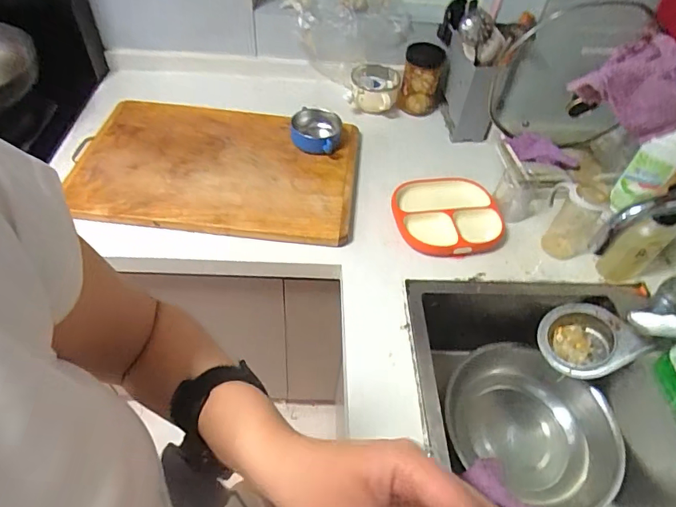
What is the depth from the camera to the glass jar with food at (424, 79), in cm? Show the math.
Opposite edges: (428, 42), (416, 116)
Physical span parallel to the image plane ≈ 18.2 cm
Span in the image = √((428 - 416)² + (116 - 42)²) = 75 px
Focal length ≈ 450 px
Distance from the camera = focal length × physical span / span in the image = 450 × 18.2 / 75 = 109.2 cm
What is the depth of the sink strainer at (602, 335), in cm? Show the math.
Opposite edges: (536, 341), (654, 341)
Physical span parallel to the image plane ≈ 20.5 cm
Span in the image = 654 - 536 = 118 px
Distance from the camera = focal length × physical span / span in the image = 450 × 20.5 / 118 = 78.2 cm
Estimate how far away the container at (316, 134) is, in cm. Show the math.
Opposite edges: (290, 129), (342, 129)
Physical span parallel to the image plane ≈ 11.1 cm
Span in the image = 342 - 290 = 52 px
Distance from the camera = focal length × physical span / span in the image = 450 × 11.1 / 52 = 96.1 cm
